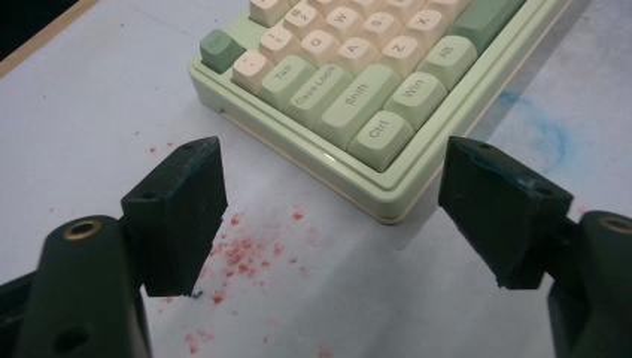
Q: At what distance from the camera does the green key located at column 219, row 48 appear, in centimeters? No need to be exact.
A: Roughly 17 cm.
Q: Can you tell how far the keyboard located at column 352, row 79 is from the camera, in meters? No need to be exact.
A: About 0.15 m from the camera.
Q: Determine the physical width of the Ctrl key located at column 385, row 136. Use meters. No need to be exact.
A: Best guess: 0.02 m.
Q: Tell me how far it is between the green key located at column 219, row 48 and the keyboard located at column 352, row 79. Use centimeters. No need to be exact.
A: Looks like 7 cm.
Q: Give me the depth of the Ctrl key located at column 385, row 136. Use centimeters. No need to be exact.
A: Estimated at 12 cm.
